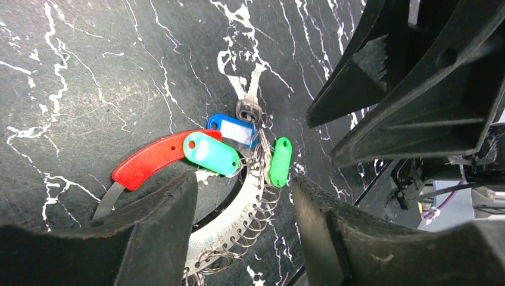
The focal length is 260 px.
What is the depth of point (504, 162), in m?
0.328
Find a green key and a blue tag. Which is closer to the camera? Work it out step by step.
Green key: at (207, 152), depth: about 18.7 cm
Blue tag: at (237, 130), depth: about 21.5 cm
Comparison: 18.7 < 21.5
Closer to the camera: green key
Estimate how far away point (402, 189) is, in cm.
38.6
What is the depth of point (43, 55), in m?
0.144
